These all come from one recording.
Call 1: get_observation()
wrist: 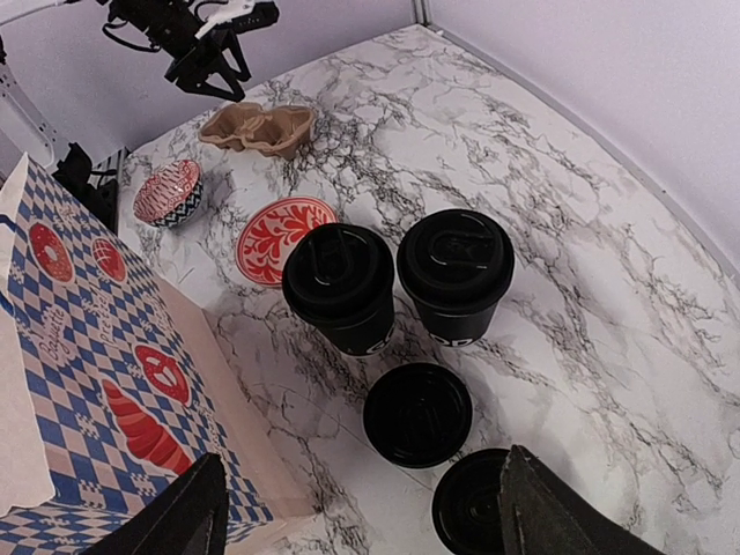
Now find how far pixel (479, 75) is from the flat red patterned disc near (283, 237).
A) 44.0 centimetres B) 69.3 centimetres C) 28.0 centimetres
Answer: A)
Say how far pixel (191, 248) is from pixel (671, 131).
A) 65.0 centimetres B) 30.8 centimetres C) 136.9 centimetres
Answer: A)
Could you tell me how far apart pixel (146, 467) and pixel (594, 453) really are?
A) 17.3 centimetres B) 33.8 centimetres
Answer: B)
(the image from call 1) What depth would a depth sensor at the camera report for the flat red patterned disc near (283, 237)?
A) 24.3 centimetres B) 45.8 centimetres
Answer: B)
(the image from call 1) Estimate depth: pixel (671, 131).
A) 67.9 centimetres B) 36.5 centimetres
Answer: B)
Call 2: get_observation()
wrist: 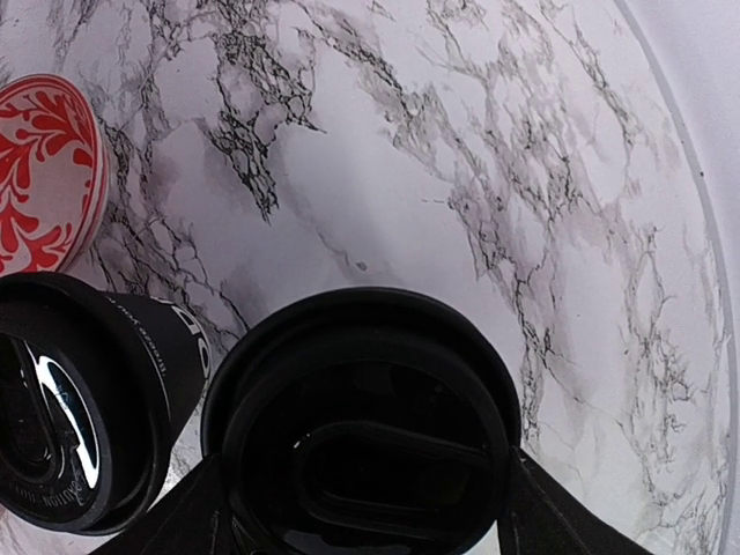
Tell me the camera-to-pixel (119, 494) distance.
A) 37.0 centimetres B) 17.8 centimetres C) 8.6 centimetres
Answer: C)
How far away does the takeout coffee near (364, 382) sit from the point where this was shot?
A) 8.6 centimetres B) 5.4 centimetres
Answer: A)
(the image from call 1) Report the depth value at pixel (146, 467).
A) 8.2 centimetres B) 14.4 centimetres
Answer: B)
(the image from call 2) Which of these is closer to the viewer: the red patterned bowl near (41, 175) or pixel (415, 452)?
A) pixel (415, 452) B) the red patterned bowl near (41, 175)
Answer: A)
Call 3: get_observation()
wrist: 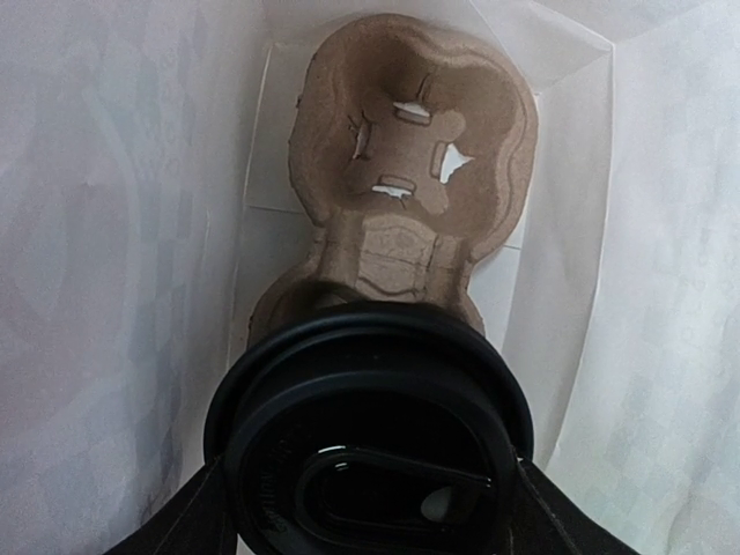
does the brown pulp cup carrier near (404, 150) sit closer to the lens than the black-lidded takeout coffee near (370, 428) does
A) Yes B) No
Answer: B)
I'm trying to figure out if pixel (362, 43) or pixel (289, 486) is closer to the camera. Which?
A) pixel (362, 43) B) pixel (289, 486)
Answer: B)
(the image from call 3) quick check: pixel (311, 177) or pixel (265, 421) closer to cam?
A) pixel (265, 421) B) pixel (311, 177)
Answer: A)
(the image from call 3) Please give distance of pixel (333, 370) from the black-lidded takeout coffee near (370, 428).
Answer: 1.6 centimetres
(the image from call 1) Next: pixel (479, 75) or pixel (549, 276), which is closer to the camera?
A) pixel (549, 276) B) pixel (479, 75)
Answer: A)
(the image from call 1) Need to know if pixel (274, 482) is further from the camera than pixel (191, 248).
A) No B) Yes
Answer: A)
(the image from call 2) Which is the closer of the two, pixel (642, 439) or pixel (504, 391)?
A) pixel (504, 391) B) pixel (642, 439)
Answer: A)
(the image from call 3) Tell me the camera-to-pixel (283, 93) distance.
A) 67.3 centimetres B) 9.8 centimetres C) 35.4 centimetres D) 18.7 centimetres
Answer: D)
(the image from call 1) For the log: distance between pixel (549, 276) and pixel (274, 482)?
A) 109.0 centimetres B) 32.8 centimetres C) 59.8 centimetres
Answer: B)
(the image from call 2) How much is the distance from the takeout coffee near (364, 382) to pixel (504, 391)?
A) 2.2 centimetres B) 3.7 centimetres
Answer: B)
